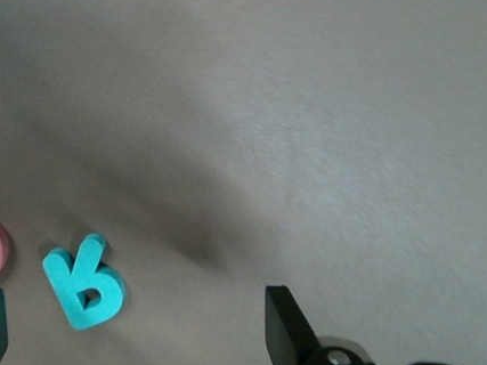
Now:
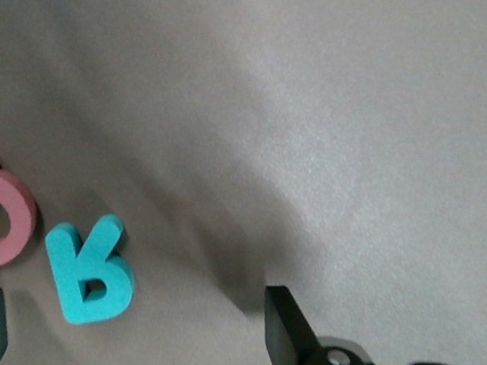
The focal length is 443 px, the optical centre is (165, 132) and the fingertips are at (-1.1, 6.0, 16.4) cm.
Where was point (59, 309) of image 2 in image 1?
[67, 320]
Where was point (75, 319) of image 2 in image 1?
[80, 325]
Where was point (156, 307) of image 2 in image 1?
[147, 303]
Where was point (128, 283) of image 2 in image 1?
[118, 287]
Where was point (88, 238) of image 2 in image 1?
[77, 257]
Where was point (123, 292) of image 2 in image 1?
[115, 295]
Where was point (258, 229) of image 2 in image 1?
[217, 221]
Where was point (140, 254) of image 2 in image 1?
[123, 260]
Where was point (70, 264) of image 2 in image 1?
[66, 280]
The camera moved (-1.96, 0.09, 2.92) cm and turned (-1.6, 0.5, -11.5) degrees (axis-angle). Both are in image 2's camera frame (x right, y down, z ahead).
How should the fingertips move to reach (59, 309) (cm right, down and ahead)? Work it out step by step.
Same point in image 1: (67, 320)
Lens distortion: small
Without the rotation = (67, 320) rotated by (1.6, -0.5, 11.5) degrees = (30, 283)
Parallax in x = 30 - 59 = -29 px
Pixels from centre = 30 - 165 = -135 px
Depth = (focal length * move right - pixels from centre * move ahead) / parallax = (443 * (-1.96) - (-135) * 2.92) / (-29) = (-868.28 - (-394.2)) / (-29) = -474.08 / (-29) = 16.3 cm
Right of the camera = (x - centre x) * depth / focal length = (59 - 165) * 16.3 / 443 = -3.9 cm
Down from the camera = (y - centre y) * depth / focal length = (309 - 132) * 16.3 / 443 = 6.5 cm
From the fingertips = (right, down, depth) - fingertips = (-3.9, 6.5, 16.3) - (-1.1, 6.0, 16.4) = (-2.8, 0.5, -0.1) cm
Between the fingers? maybe
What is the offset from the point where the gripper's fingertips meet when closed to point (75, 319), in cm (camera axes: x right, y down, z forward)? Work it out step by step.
Same point in image 1: (80, 325)
Lens distortion: small
Without the rotation = (80, 325) rotated by (1.6, -0.5, 11.5) degrees = (42, 290)
Parallax in x = 42 - 75 = -33 px
Pixels from centre = 42 - 165 = -123 px
Depth = (focal length * move right - pixels from centre * move ahead) / parallax = (443 * (-1.96) - (-123) * 2.92) / (-33) = (-868.28 - (-359.16)) / (-33) = -509.12 / (-33) = 15.4 cm
Right of the camera = (x - centre x) * depth / focal length = (75 - 165) * 15.4 / 443 = -3.1 cm
Down from the camera = (y - centre y) * depth / focal length = (319 - 132) * 15.4 / 443 = 6.5 cm
From the fingertips = (right, down, depth) - fingertips = (-3.1, 6.5, 15.4) - (-1.1, 6.0, 16.4) = (-2.0, 0.5, -1.0) cm
Between the fingers? maybe
